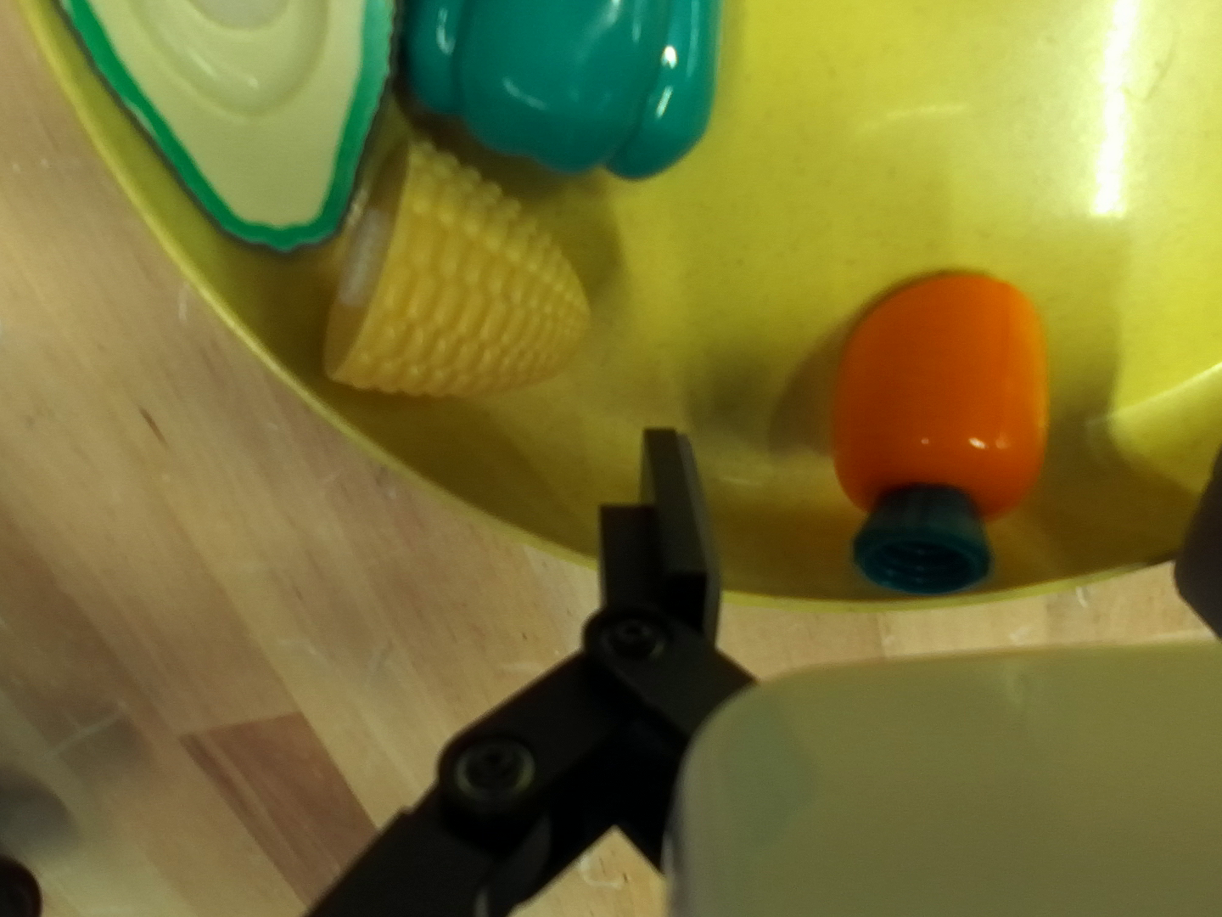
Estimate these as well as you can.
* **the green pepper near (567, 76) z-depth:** 11.9 centimetres
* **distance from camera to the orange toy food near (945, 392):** 14.5 centimetres
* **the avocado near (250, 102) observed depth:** 12.6 centimetres
